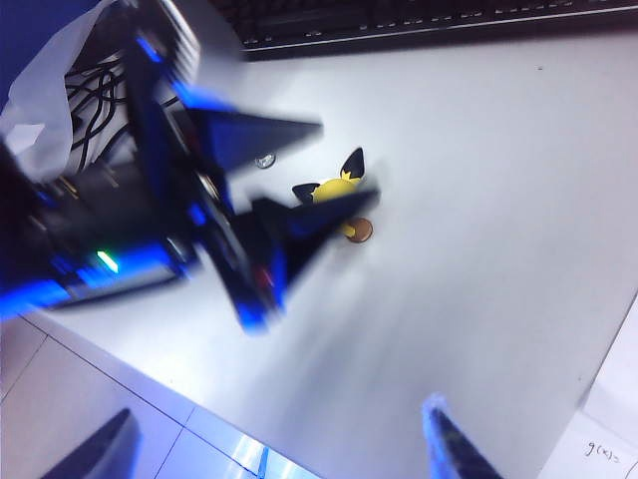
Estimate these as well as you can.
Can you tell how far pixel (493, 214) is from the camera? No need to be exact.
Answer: I'd estimate 305 mm.
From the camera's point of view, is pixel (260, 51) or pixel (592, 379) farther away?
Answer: Pixel (260, 51) sits farther back.
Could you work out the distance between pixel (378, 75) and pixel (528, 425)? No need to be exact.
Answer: Roughly 298 mm in a straight line.
